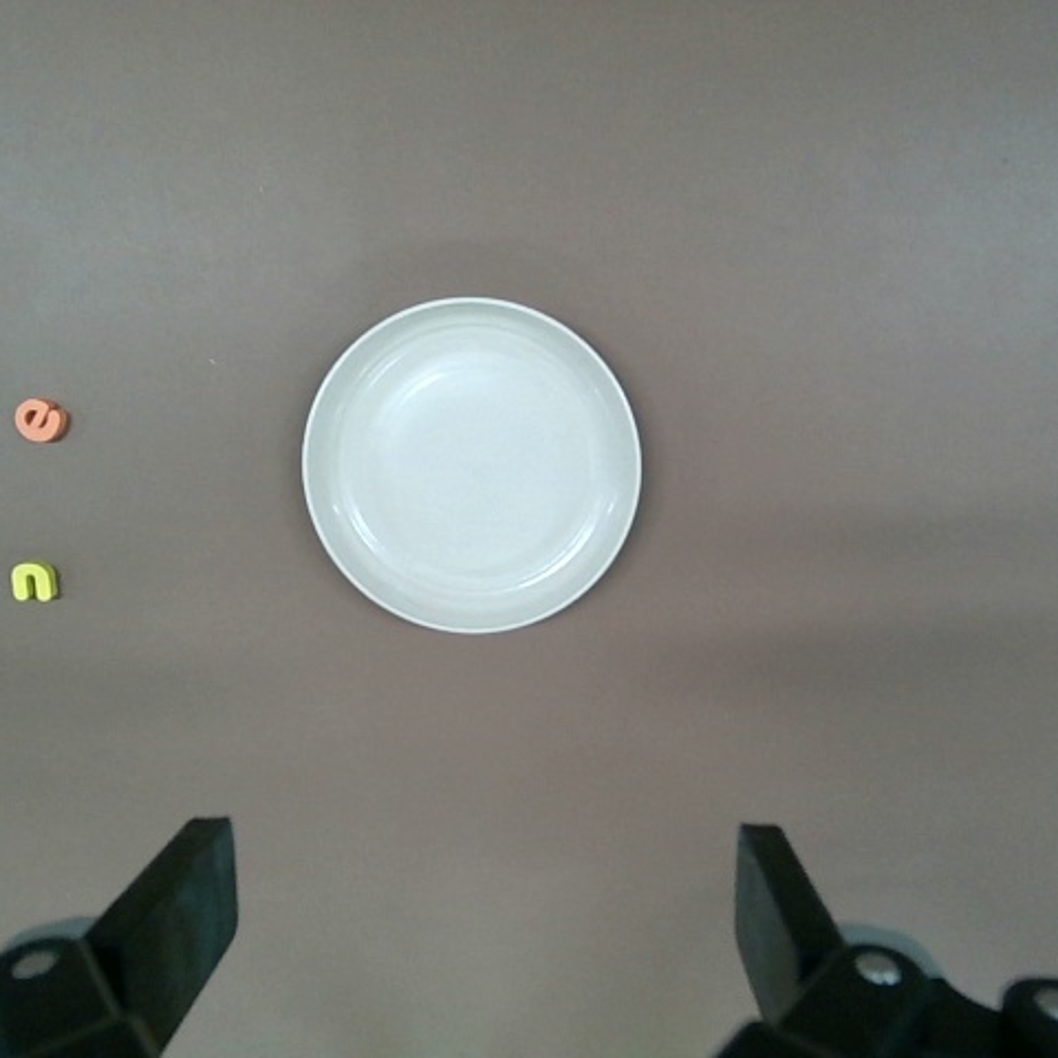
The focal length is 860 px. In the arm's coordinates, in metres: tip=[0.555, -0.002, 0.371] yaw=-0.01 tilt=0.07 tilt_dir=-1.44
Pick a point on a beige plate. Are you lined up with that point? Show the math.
Beige plate: pixel (470, 463)
Spot straight below the gripper: (520, 518)
Error right in the image ≈ -0.030 m
Error up in the image ≈ 0.035 m
Image right, in the arm's axes = (cos(yaw), sin(yaw)) = (cos(-0.01), sin(-0.01)) = (1.000, -0.010)
Image up, in the arm's axes = (-sin(yaw), cos(yaw)) = (0.010, 1.000)
Move = error right * image right + error up * image up = -0.030 * (1.000, -0.010) + 0.035 * (0.010, 1.000) = (-0.030, 0.035) m
New position = tip + move = (0.555, -0.002) + (-0.030, 0.035) = (0.525, 0.033) m
Length of the move = sqrt((-0.030)^2 + 0.035^2) = 0.046 m
Lined up (within 0.02 m)? 0.046 >= 0.02, so no
